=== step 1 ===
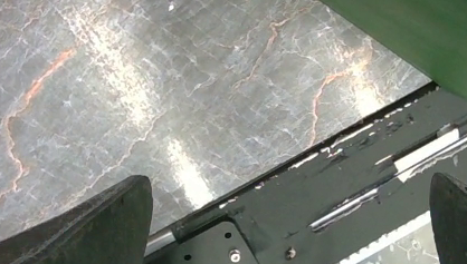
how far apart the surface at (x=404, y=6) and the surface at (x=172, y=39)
8.7 inches.
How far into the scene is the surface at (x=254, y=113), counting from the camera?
16.1 inches.
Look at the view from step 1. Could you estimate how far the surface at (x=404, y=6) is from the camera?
7.8 inches.
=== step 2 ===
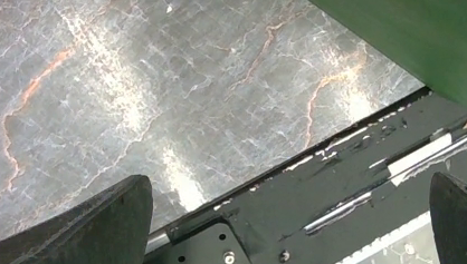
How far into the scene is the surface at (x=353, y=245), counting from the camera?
18.2 inches.
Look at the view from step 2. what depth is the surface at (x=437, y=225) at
5.2 inches.
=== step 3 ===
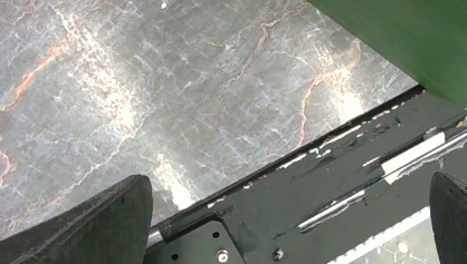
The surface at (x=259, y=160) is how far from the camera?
16.9 inches.
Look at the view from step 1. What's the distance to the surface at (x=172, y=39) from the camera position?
15.0 inches.
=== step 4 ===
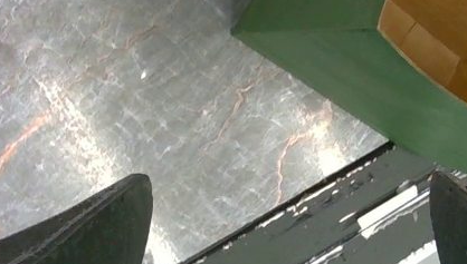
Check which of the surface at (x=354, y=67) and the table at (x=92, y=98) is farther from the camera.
The table at (x=92, y=98).
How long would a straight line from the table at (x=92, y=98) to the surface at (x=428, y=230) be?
13.7 inches.
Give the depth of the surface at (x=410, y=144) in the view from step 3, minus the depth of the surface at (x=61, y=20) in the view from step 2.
2.9 inches.
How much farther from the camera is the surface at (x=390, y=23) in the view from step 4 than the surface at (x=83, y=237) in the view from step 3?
12.9 inches.
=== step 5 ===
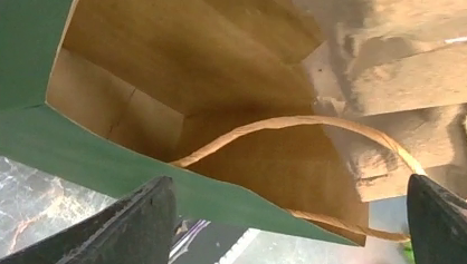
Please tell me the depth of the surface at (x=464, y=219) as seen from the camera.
3.8 inches.
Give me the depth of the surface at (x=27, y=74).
8.4 inches.
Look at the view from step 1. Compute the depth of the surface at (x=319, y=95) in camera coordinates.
16.2 inches.
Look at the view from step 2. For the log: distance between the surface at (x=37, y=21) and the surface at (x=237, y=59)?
5.9 inches.
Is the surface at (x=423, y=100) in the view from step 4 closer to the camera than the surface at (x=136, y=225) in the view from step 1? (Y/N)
N.
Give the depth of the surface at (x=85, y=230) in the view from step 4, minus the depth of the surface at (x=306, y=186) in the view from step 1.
-13.0 inches.
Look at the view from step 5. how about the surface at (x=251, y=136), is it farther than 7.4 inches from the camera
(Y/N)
Y.
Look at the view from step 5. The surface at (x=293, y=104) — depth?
15.7 inches.
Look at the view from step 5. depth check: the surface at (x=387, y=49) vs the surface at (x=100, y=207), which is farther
The surface at (x=100, y=207).
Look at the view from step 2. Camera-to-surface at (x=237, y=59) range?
15.7 inches.
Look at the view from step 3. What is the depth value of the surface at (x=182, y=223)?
17.2 inches.
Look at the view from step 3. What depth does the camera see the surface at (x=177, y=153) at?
16.4 inches.
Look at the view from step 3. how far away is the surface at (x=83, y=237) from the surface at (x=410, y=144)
15.7 inches.
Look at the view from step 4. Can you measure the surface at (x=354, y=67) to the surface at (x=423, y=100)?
1.5 inches.
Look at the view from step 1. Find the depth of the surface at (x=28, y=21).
14.4 inches.
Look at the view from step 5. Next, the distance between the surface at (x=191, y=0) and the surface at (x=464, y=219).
9.2 inches.
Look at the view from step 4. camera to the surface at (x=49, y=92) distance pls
15.5 inches.
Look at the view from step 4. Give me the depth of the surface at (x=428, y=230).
18.9 inches.
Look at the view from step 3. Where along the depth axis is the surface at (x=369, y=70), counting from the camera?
16.5 inches.
